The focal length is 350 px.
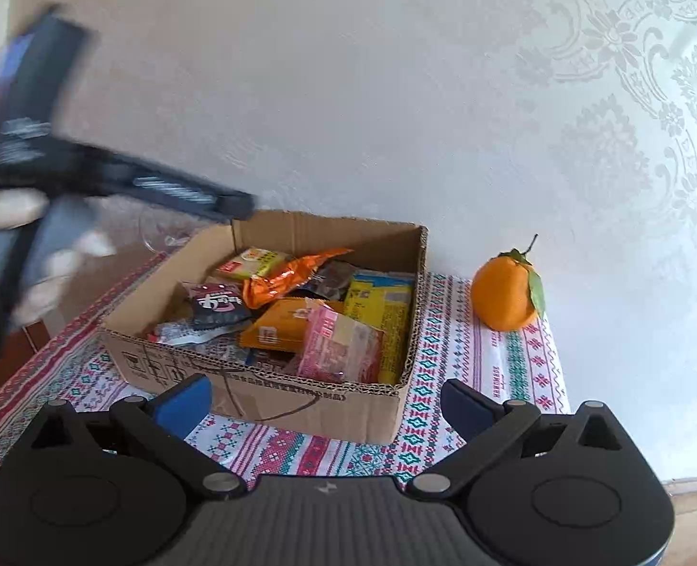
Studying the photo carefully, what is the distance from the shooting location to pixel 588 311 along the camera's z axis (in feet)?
1.422

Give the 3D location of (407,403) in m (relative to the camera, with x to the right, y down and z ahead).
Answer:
(0.052, 0.102, 0.291)

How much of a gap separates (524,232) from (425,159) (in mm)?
154

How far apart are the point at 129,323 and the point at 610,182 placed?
562 millimetres

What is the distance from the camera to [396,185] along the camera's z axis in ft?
1.403

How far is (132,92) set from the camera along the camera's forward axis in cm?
43.4

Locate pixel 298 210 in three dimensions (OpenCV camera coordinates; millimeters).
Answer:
(-68, -100, 477)

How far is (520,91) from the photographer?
1.086 feet

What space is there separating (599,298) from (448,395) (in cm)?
43.4

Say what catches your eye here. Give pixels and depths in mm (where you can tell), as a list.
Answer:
- orange bag (287, 275): 377 mm
- patterned tablecloth (445, 432)
- yellow-blue pack (380, 303): 350 mm
- open cardboard box (301, 399): 221 mm
- pink pack (339, 346): 259 mm
- dark pouch (217, 306): 311 mm

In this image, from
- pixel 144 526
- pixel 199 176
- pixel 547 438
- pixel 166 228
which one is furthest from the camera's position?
pixel 199 176

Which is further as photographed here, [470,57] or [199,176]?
[199,176]

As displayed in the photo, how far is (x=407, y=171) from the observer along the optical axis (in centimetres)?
41.6

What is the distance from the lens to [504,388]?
0.303m

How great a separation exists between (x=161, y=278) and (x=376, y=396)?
0.253 meters

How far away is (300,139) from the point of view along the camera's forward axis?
16.78 inches

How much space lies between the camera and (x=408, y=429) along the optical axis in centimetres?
26.7

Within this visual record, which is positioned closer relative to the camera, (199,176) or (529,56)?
(529,56)
